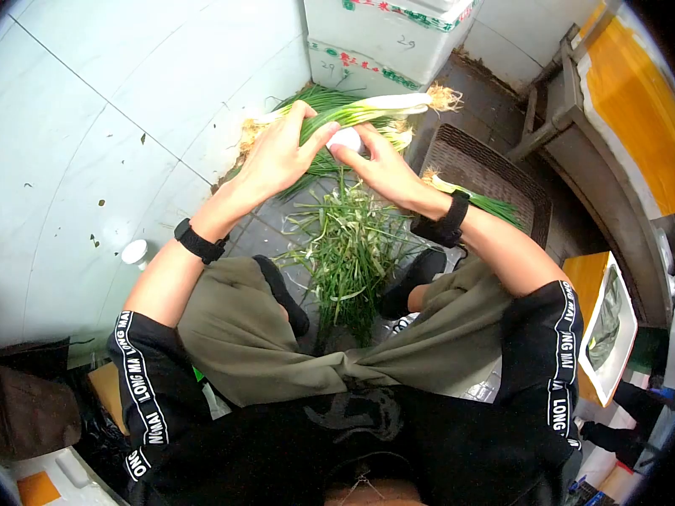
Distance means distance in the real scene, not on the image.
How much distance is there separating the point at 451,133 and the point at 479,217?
2.299 feet

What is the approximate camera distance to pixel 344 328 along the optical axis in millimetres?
795

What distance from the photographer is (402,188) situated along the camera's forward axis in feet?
0.957

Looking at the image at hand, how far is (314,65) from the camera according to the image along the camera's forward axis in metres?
0.788

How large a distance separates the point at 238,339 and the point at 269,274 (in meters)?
0.500

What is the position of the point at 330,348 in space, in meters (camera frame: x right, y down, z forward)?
(-0.020, 0.309, 0.799)

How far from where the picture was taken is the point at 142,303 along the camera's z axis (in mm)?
221

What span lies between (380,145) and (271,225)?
1.984 ft

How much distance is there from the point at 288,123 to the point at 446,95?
217mm

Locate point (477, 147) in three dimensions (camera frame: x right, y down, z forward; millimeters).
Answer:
(538, -397, 820)

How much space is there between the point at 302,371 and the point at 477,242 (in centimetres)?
31.8

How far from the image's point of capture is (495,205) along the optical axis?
0.850 meters

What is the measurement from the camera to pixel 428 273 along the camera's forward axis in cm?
84.2

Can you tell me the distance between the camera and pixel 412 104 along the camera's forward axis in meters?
0.292

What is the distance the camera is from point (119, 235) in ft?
1.567

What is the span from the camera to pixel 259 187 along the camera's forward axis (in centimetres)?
26.5

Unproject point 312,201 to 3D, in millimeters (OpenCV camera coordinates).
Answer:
(-83, -168, 835)

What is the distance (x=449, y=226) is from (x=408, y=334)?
0.709 ft

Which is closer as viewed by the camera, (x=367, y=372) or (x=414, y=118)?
(x=367, y=372)

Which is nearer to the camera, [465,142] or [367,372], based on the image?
[367,372]
